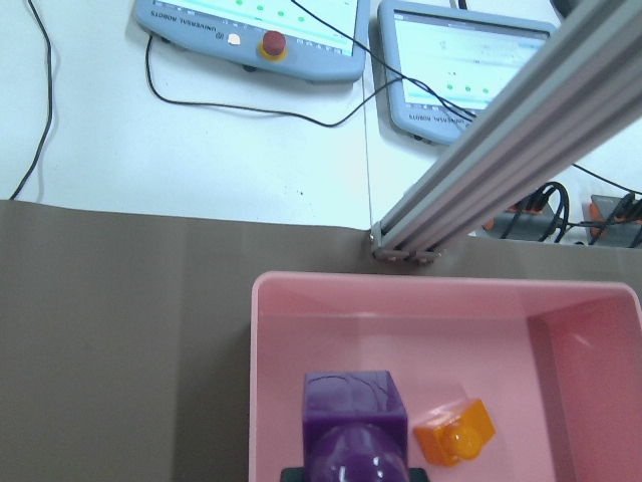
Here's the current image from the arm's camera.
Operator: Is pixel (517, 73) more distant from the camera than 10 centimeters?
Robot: Yep.
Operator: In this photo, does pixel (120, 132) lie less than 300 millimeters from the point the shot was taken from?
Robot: Nope.
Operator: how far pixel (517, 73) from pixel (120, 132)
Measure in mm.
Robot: Approximately 462 millimeters.
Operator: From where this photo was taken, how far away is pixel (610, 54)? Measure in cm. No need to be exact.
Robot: It's about 20 centimeters away.
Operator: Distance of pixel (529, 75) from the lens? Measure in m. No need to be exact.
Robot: Looks like 0.24 meters.
